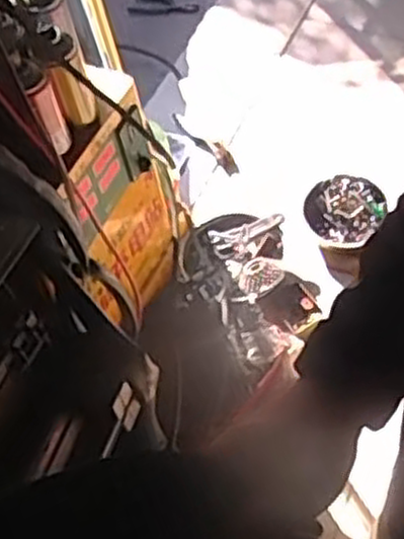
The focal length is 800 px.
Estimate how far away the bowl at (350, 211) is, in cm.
177.3
